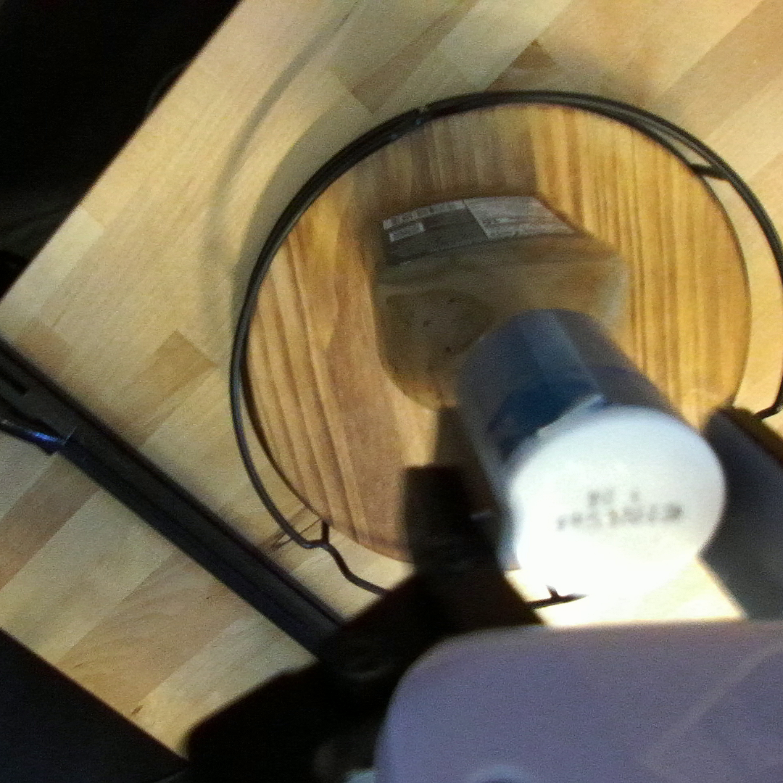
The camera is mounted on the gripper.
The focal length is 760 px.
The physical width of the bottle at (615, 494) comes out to 6.0cm.
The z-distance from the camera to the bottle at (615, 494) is 13.7cm.
